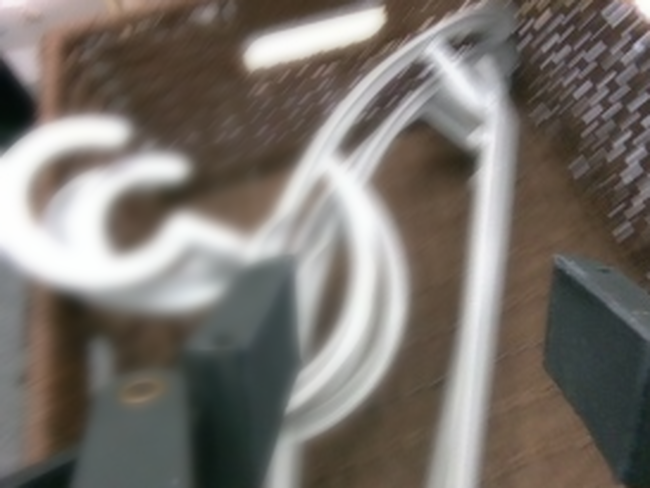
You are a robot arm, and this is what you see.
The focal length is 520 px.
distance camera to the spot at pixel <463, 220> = 12 inches
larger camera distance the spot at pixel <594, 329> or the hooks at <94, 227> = the hooks at <94, 227>
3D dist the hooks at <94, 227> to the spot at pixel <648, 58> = 9 inches
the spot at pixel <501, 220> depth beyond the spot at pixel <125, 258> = 4 inches
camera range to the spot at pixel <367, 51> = 12 inches
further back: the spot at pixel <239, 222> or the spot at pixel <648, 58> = the spot at pixel <239, 222>
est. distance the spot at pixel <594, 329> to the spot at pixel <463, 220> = 9 inches
